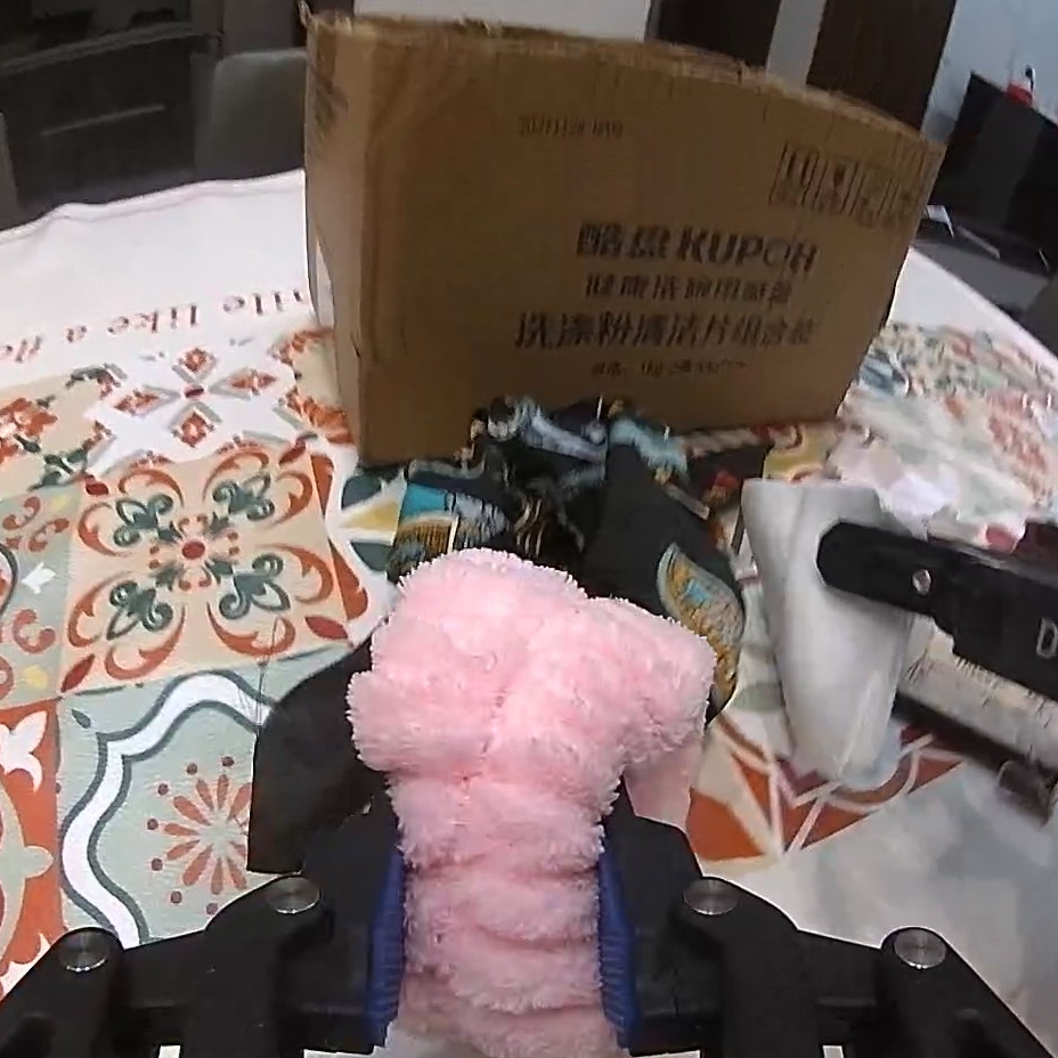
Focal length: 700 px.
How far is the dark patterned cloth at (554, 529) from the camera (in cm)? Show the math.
True size ≈ 8.6 cm
Opposite edges: (405, 493), (732, 574)
Size in the image = √((732 − 405)² + (574 − 493)²) = 337 px
Distance = focal length × true size / size in the image = 700 × 8.6 / 337 = 17.9 cm
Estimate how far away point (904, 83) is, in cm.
187.4
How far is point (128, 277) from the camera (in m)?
0.355
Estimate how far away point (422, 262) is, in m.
0.189
